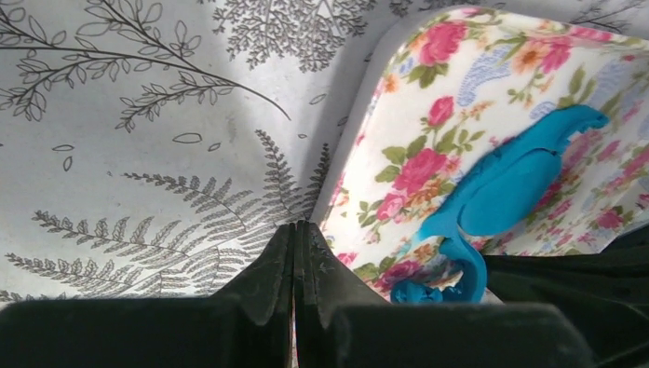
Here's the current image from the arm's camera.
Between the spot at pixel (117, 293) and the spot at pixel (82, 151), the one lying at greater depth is the spot at pixel (117, 293).
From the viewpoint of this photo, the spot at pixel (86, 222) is 12.5 cm away.
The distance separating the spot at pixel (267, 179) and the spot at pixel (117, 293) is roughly 7.6 cm.
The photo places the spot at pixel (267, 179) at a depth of 14.7 cm.
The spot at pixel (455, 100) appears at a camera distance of 15.9 cm.
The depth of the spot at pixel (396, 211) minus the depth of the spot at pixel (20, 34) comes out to 10.9 cm.
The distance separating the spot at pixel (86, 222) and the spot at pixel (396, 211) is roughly 13.1 cm.
